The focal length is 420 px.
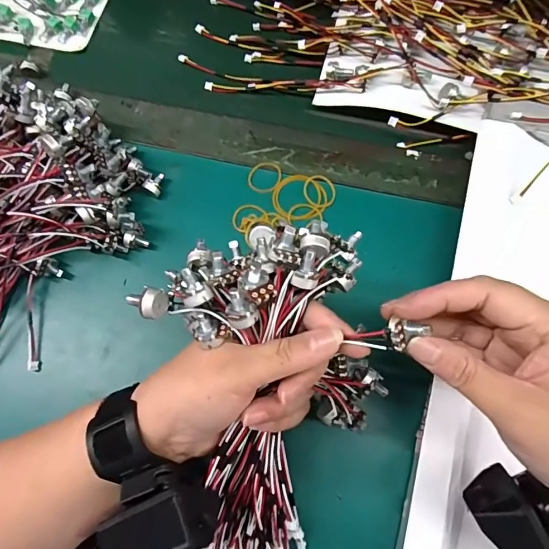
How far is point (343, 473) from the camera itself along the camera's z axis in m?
0.308

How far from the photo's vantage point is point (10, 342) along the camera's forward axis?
1.135 ft

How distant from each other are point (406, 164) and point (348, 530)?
0.988ft

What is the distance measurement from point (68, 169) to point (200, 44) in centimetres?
21.2

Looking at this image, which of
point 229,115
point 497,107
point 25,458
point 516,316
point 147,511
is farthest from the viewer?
point 229,115

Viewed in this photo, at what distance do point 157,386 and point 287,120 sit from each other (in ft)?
0.902

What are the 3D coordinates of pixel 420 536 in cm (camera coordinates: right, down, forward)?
(9.5, 17.0, 27.1)

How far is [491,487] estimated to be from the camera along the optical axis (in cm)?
22.0

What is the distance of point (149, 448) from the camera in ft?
0.758

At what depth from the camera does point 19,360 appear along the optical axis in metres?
0.339

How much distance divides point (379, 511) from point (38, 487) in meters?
0.225

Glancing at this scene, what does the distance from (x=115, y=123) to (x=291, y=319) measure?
277 mm

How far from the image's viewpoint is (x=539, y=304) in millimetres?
196

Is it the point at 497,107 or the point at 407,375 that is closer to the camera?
the point at 407,375

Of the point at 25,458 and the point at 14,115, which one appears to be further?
the point at 14,115

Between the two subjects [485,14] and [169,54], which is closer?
[485,14]

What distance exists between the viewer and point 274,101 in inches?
15.89

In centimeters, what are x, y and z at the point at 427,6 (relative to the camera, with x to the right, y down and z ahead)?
(14.0, -24.5, 38.2)

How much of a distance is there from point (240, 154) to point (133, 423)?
0.251 metres

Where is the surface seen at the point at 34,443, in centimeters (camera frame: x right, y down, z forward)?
(-14.7, 10.3, 25.5)

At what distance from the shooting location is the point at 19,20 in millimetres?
429

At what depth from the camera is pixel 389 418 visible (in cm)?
31.7

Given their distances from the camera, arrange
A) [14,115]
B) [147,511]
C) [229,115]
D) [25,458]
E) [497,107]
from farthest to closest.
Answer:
[229,115], [497,107], [14,115], [25,458], [147,511]
